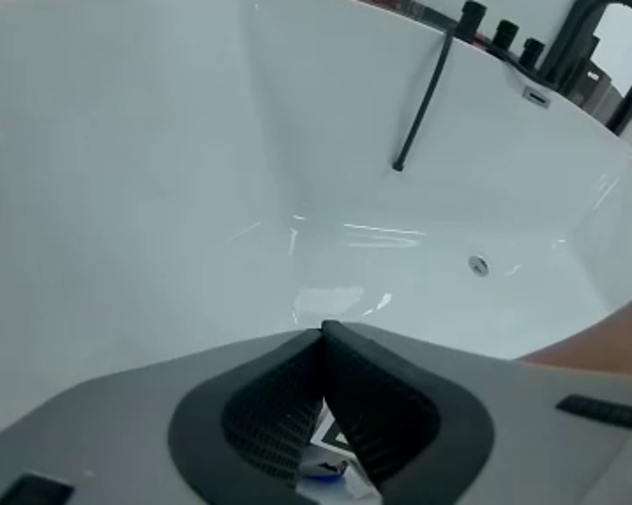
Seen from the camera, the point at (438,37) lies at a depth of 13.9 inches.
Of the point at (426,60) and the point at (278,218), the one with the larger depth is the point at (278,218).
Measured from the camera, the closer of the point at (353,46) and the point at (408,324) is the point at (353,46).
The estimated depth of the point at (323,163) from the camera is 19.7 inches.
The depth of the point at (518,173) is 22.9 inches.
